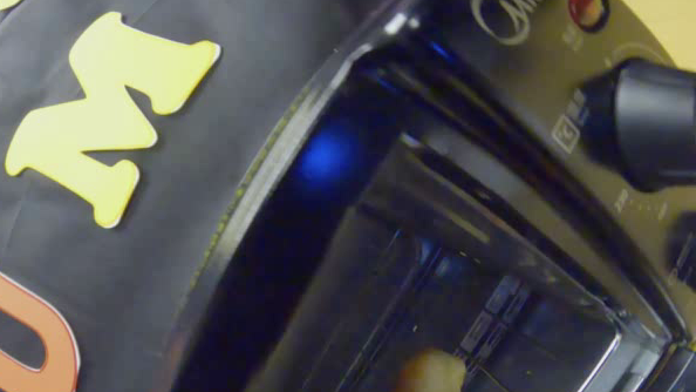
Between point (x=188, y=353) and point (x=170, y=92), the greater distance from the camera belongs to point (x=170, y=92).
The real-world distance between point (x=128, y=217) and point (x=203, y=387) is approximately 551 mm.
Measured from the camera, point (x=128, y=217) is 517 mm away.
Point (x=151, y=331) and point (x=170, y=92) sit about 433 mm from each other.
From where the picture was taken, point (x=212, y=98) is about 538 mm away.
